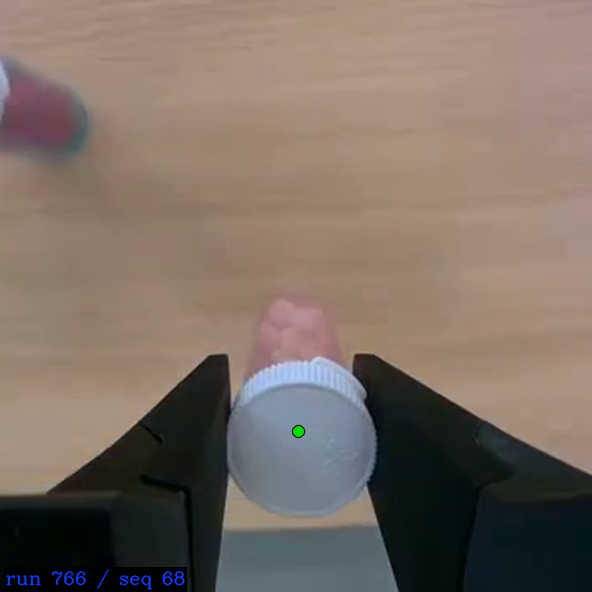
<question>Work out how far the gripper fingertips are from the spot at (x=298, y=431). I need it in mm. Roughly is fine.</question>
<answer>18 millimeters</answer>
